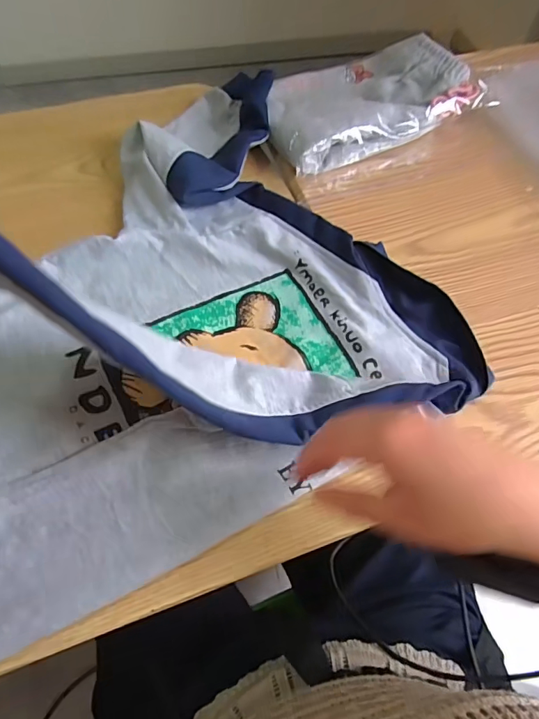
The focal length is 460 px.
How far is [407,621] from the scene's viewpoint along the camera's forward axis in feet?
1.69

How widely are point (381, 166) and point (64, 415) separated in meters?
0.46

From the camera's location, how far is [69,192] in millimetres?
551

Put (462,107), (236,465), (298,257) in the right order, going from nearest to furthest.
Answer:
(236,465), (298,257), (462,107)

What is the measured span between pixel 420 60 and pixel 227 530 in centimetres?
59.2

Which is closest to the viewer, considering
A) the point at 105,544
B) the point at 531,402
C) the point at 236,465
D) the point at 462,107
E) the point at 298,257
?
the point at 105,544

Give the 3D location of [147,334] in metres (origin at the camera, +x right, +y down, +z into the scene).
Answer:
(-0.100, -0.021, 0.378)

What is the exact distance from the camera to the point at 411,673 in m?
0.41

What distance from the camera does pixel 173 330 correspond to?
1.430ft

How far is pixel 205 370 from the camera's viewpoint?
0.38 metres

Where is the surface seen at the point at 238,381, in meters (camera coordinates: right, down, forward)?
(-0.026, 0.018, 0.384)

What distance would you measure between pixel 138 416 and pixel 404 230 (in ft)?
1.14

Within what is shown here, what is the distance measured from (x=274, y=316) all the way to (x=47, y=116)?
1.251ft

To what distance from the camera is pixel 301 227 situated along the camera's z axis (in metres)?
0.48

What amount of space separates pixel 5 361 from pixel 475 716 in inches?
16.21

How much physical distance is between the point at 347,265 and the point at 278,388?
15.3cm

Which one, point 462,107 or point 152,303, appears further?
point 462,107

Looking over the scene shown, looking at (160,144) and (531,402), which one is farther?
(160,144)

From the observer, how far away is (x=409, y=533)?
9.10 inches

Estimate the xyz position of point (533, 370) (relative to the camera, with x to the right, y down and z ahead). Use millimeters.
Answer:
(248, 11, 428)

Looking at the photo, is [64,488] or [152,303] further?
[152,303]

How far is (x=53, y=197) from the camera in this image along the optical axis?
543 millimetres

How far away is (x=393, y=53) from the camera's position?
58.8 centimetres
